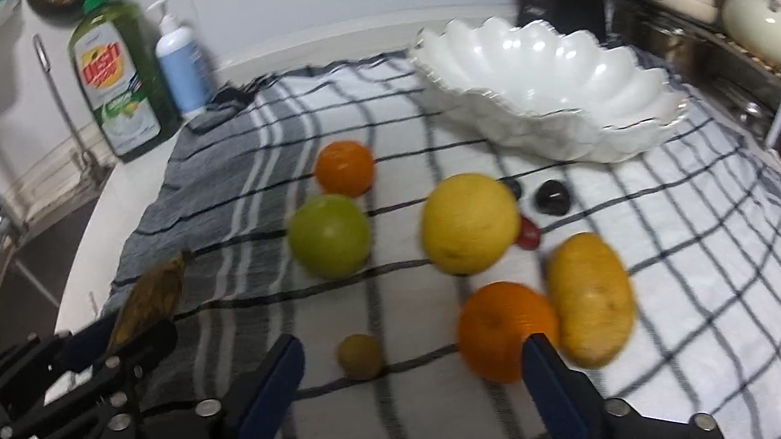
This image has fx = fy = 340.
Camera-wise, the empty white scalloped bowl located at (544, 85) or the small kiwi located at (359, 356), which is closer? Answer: the small kiwi
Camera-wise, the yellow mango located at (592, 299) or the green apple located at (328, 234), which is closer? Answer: the yellow mango
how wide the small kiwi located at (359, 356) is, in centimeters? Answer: roughly 2.3 centimeters
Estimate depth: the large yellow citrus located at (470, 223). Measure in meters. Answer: roughly 0.169 meters
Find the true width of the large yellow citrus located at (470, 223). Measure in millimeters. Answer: roughly 54 millimeters
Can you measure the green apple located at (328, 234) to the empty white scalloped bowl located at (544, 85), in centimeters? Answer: roughly 33.2 centimeters
